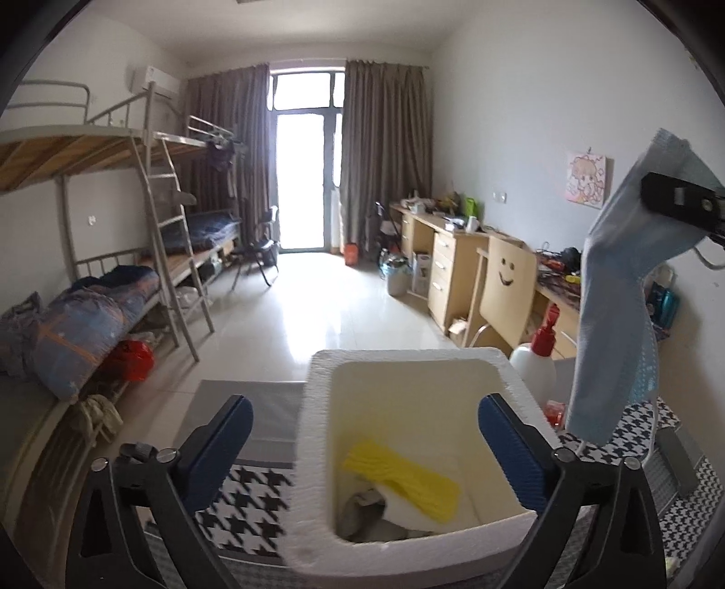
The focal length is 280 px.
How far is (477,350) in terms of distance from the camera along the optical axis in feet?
0.79

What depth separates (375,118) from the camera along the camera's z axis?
2.86 meters

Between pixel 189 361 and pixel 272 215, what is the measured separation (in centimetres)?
162.6

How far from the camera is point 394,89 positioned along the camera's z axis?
2.68 m

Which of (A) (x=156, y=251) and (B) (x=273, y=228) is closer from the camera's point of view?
(A) (x=156, y=251)

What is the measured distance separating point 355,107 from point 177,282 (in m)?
2.87

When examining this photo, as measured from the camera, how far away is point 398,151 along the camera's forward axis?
121.96 inches

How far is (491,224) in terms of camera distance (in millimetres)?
2098

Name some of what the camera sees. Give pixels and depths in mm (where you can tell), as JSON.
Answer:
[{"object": "yellow ribbed cloth", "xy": [400, 480], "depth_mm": 203}, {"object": "mask", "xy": [611, 317]}, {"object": "white cloth", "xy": [407, 508], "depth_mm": 176}]

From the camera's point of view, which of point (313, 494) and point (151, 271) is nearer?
point (313, 494)

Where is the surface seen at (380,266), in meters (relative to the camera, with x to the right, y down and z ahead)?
(0.177, -0.543, 3.041)

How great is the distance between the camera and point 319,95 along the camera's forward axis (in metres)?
2.78

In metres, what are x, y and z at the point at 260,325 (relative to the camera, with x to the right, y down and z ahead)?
(-0.779, 0.078, 1.996)

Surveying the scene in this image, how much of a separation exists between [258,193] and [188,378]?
2545mm

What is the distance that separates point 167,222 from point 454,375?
174.1 centimetres

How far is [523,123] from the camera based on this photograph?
1.40 metres

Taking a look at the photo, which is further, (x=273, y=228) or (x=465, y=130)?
(x=273, y=228)

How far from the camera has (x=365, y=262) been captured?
3391 mm
